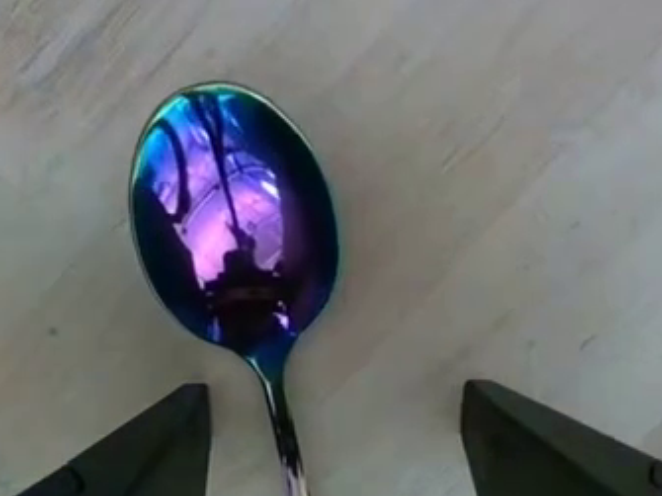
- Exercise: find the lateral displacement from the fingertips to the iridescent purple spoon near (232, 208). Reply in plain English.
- 1.5 cm left to line up with the iridescent purple spoon near (232, 208).
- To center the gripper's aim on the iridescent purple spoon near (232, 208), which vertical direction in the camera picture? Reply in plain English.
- The answer is up.
